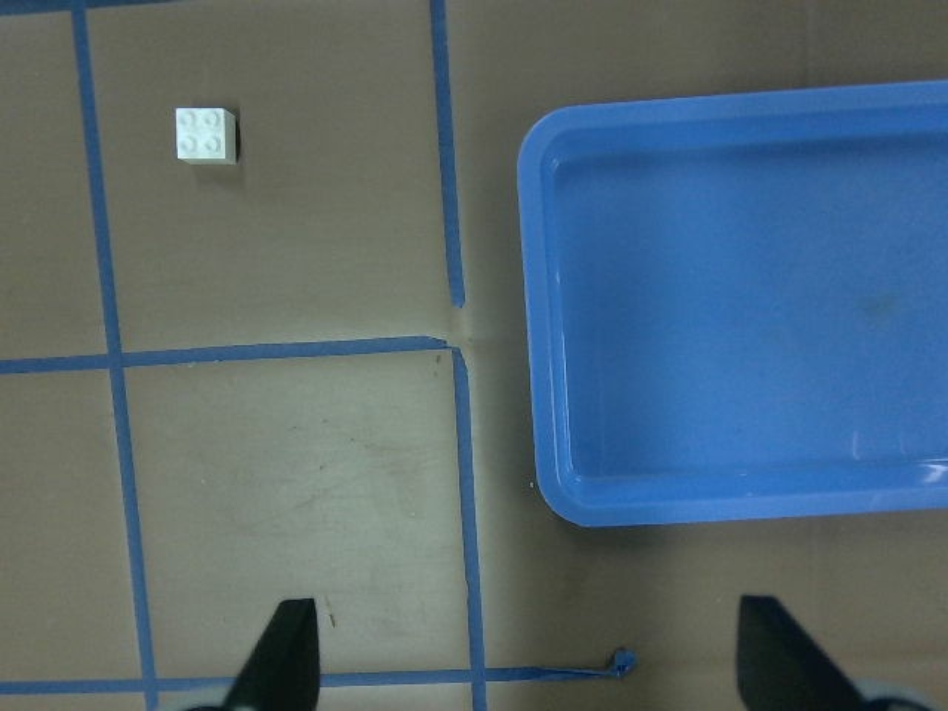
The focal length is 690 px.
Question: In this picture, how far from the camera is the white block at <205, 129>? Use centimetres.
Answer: Around 43.6 centimetres.

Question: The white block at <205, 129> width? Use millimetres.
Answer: Around 35 millimetres.

